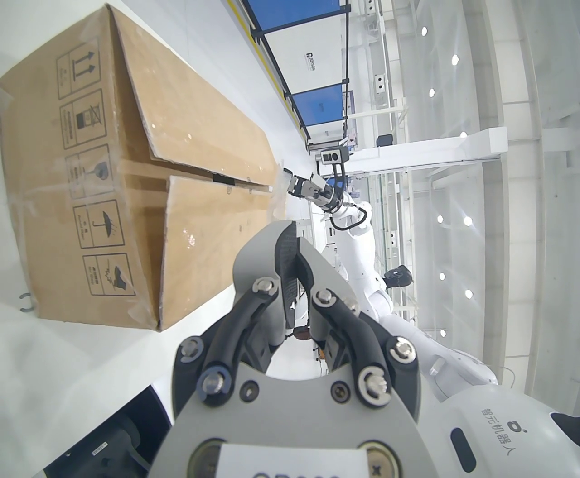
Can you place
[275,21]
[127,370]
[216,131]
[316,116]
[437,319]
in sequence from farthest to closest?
[437,319] → [316,116] → [275,21] → [127,370] → [216,131]

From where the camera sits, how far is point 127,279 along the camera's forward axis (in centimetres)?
15.5

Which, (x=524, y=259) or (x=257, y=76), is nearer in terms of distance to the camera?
(x=257, y=76)

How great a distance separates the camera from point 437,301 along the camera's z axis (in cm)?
581.7

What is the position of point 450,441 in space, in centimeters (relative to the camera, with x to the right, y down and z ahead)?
(24.2, 31.8, 30.8)

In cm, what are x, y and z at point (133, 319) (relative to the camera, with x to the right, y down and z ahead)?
(-12.4, 6.2, 16.0)

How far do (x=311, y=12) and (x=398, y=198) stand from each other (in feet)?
15.94

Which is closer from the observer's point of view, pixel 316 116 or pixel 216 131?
pixel 216 131

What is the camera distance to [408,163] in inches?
192.20

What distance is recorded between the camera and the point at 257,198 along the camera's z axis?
311 mm

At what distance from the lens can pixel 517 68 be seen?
3.41 meters

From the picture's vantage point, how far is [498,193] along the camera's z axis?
4.17m

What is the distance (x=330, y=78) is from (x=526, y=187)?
4.15 meters

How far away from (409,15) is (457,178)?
420.8cm

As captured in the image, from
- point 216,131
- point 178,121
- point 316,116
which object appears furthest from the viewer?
point 316,116

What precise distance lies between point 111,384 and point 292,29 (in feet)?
11.14

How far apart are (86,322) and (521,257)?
5.92 m

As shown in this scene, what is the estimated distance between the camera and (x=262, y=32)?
7.825ft

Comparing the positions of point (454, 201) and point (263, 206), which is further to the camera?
point (454, 201)

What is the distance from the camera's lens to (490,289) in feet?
14.93

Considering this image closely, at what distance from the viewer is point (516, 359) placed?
13.459 ft

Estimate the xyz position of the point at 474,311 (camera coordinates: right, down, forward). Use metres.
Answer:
(4.208, 1.699, 4.894)

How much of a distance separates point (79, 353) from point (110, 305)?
0.15m
